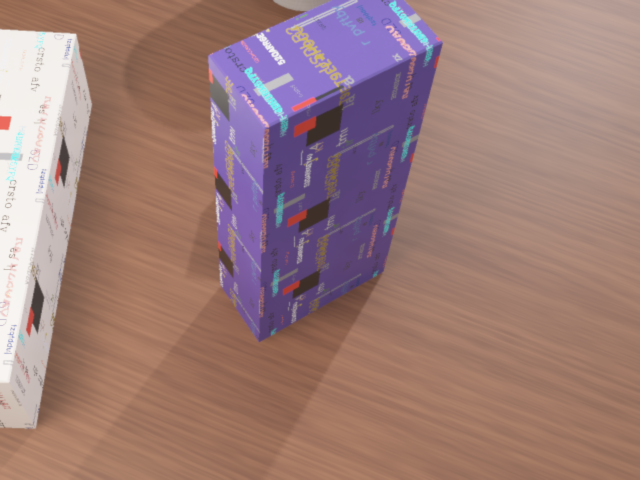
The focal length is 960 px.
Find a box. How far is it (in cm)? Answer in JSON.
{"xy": [315, 152], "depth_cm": 39.4}
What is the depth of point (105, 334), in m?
0.52
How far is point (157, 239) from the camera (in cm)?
55.4
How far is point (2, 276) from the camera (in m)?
0.46
